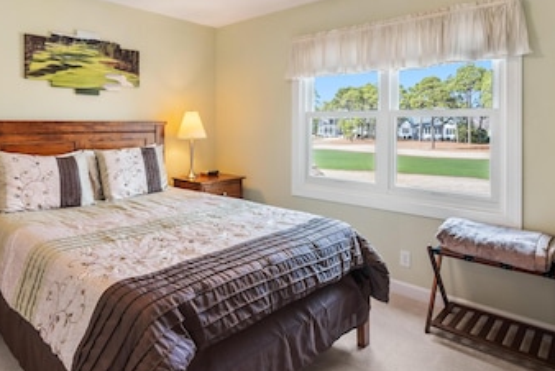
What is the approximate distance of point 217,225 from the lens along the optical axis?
2.36 meters

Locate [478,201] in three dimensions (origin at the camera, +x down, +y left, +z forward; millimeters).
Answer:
(79, -1388, 2986)

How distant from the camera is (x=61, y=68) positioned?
3.08m

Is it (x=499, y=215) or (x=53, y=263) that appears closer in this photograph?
(x=53, y=263)

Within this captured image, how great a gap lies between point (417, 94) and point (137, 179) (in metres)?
2.36

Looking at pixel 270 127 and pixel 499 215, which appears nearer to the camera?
pixel 499 215

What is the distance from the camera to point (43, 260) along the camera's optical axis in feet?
6.14

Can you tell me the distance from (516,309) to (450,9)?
6.77 feet

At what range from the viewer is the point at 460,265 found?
3038 millimetres

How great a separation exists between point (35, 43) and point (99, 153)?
1010 millimetres

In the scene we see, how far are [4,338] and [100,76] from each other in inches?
84.1

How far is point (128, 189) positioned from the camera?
313cm

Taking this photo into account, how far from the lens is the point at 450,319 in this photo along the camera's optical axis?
9.40ft

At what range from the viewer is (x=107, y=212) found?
265 cm

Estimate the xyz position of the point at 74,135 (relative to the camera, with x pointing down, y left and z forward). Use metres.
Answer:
(-0.43, 1.72, 3.16)

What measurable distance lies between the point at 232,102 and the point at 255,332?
9.54ft

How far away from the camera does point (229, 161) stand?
4.42m

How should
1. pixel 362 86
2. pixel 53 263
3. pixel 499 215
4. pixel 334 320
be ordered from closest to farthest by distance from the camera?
pixel 53 263, pixel 334 320, pixel 499 215, pixel 362 86

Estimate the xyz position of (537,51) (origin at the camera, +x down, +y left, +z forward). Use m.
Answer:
(-0.86, -1.61, 2.58)

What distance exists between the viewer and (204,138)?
14.1 feet

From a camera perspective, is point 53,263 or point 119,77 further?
point 119,77

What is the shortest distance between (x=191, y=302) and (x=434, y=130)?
2.40 meters

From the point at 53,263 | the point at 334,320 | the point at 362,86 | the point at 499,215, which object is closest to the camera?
the point at 53,263
